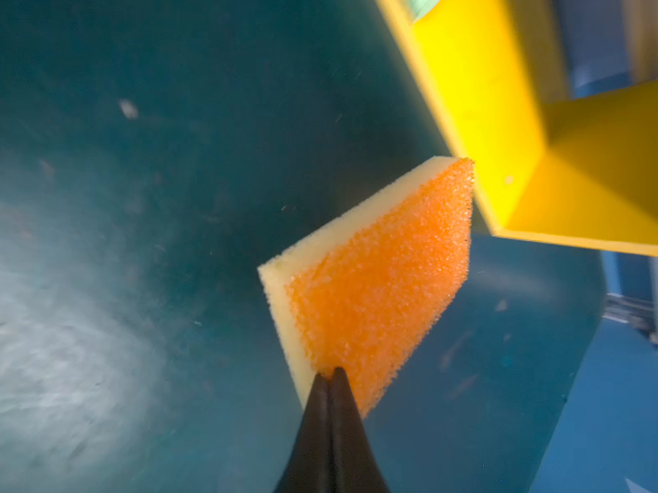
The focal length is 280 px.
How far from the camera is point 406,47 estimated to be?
198 millimetres

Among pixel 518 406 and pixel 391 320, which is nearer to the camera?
pixel 391 320

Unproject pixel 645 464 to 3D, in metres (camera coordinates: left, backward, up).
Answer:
(-0.443, -0.420, -0.286)

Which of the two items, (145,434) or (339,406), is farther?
(145,434)

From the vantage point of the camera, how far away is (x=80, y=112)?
11.4 centimetres

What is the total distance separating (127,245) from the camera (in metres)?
0.131

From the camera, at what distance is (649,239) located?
202 mm

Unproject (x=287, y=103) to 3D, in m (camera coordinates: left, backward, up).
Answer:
(0.025, -0.161, 0.081)

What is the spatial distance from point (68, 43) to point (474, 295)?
34.4cm

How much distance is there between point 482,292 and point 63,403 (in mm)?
333

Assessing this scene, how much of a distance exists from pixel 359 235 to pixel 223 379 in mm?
121

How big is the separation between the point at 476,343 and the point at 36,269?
1.159ft

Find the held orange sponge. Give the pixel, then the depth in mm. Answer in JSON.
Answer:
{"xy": [373, 282], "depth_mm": 110}

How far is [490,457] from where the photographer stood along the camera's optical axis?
362 mm

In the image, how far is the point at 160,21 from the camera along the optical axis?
4.84 inches

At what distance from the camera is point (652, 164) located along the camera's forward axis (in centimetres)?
22.3

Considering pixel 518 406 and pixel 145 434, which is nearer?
pixel 145 434

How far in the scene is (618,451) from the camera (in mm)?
437
